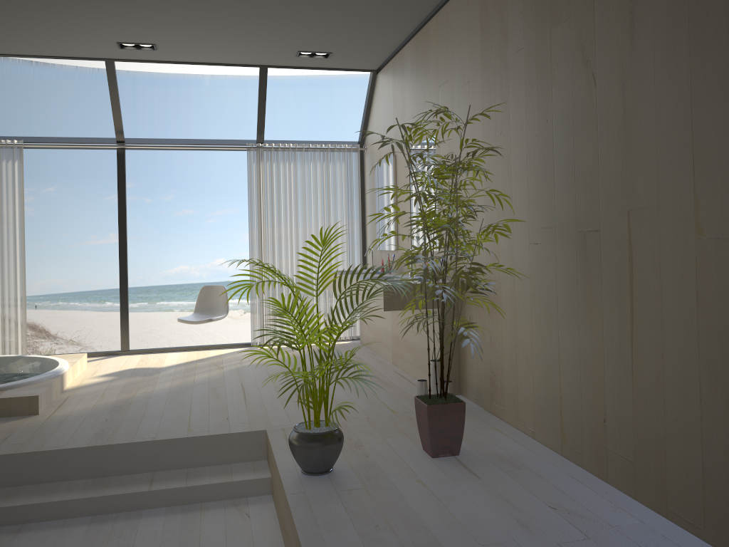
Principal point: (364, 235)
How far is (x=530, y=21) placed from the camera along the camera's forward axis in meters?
3.29

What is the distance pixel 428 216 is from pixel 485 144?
91 cm

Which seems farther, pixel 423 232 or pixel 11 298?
pixel 11 298

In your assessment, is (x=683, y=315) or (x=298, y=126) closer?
(x=683, y=315)

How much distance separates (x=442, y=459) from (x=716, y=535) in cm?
124

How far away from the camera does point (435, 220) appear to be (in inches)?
117

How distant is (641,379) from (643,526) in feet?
1.75

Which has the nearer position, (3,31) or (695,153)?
(695,153)

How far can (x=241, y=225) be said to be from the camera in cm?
1659

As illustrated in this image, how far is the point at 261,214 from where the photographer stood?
21.2 feet

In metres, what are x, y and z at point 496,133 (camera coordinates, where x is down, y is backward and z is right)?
(-0.60, -3.69, 0.77)

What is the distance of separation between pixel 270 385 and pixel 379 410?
3.65 ft

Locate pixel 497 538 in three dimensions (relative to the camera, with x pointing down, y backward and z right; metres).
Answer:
(1.08, -2.24, 0.47)

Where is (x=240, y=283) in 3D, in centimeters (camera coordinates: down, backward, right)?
(125, -1658, -325)

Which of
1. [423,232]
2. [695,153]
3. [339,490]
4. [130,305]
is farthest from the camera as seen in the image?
[130,305]

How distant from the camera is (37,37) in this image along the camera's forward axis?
5.02 metres

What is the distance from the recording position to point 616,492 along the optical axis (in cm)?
262

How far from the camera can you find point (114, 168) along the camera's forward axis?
1577 cm

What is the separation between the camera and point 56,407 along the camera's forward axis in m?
4.24

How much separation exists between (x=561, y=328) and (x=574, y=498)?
0.79 metres

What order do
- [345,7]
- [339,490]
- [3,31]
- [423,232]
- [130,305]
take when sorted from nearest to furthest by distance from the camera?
1. [339,490]
2. [423,232]
3. [345,7]
4. [3,31]
5. [130,305]

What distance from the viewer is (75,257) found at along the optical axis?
50.3ft

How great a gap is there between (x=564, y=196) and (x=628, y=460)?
119cm
